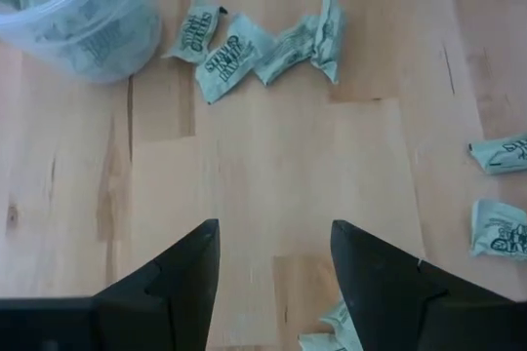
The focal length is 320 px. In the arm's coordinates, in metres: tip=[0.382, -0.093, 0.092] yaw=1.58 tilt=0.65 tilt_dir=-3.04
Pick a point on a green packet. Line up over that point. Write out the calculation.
Green packet: at (525, 151)
Where the gripper would land: (275, 253)
Error right in the image ≈ 0.140 m
Error up in the image ≈ 0.052 m
Image right, in the arm's axes = (cos(yaw), sin(yaw)) = (cos(1.58), sin(1.58)) = (-0.009, 1.000)
Image up, in the arm's axes = (-sin(yaw), cos(yaw)) = (-1.000, -0.009)
Move = error right × image right + error up × image up = 0.140 × (-0.009, 1.000) + 0.052 × (-1.000, -0.009) = (-0.053, 0.140) m
Goal = tip + move = (0.382, -0.093) + (-0.053, 0.140) = (0.329, 0.047) m
Length of the move = √((-0.053)² + 0.140²) = 0.150 m
Lined up before moving (within 0.02 m)? 0.150 ≥ 0.02, so no
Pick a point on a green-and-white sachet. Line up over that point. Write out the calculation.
Green-and-white sachet: at (294, 48)
Where the gripper would land: (275, 253)
Error right in the image ≈ 0.016 m
Error up in the image ≈ 0.129 m
Image right, in the arm's axes = (cos(yaw), sin(yaw)) = (cos(1.58), sin(1.58)) = (-0.009, 1.000)
Image up, in the arm's axes = (-sin(yaw), cos(yaw)) = (-1.000, -0.009)
Move = error right × image right + error up × image up = 0.016 × (-0.009, 1.000) + 0.129 × (-1.000, -0.009) = (-0.129, 0.015) m
Goal = tip + move = (0.382, -0.093) + (-0.129, 0.015) = (0.253, -0.078) m
Length of the move = √((-0.129)² + 0.015²) = 0.130 m
Lined up before moving (within 0.02 m)? 0.130 ≥ 0.02, so no
